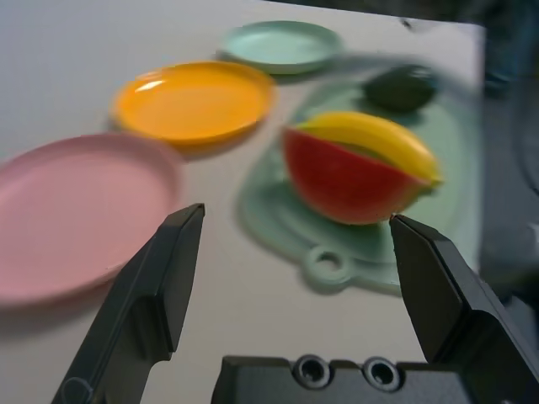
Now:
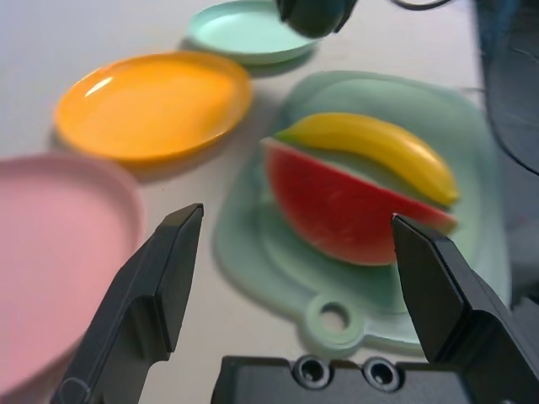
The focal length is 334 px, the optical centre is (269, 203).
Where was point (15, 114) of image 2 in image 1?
[79, 105]
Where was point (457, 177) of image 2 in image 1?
[446, 167]
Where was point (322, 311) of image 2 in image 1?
[319, 259]
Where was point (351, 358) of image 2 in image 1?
[340, 291]
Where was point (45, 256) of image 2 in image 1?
[104, 207]
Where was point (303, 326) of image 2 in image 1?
[303, 268]
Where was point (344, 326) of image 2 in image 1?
[336, 268]
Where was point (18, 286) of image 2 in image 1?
[84, 227]
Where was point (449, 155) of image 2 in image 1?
[442, 151]
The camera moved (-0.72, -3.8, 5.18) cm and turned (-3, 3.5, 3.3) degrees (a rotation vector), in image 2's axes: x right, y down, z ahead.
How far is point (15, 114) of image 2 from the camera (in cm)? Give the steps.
Match in image 1: (79, 105)
Lens distortion: small
With the camera's turn undone = (79, 105) rotated by (3, -3.5, -3.3) degrees = (41, 94)
Shift in x = 41 - 15 = 26 px
Pixels from centre = 41 - 269 = -228 px
Depth = (focal length * move right - pixels from centre * move ahead) / shift = (334 * (-0.72) - (-228) * 5.18) / 26 = (-240.48 - (-1181.04)) / 26 = 940.56 / 26 = 36.2 cm
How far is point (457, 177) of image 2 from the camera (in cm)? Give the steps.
Match in image 1: (446, 167)
Lens distortion: small
With the camera's turn undone = (446, 167) rotated by (3, -3.5, -3.3) degrees = (419, 141)
Shift in x = 419 - 457 = -38 px
Pixels from centre = 419 - 269 = 150 px
Depth = (focal length * move right - pixels from centre * move ahead) / shift = (334 * (-0.72) - 150 * 5.18) / (-38) = (-240.48 - 777) / (-38) = -1017.48 / (-38) = 26.8 cm
